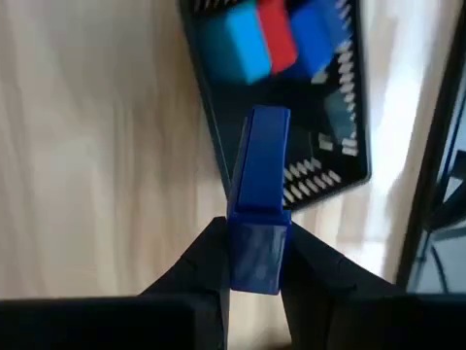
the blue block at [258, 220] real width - 1.5 cm.
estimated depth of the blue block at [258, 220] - 8.3 cm.
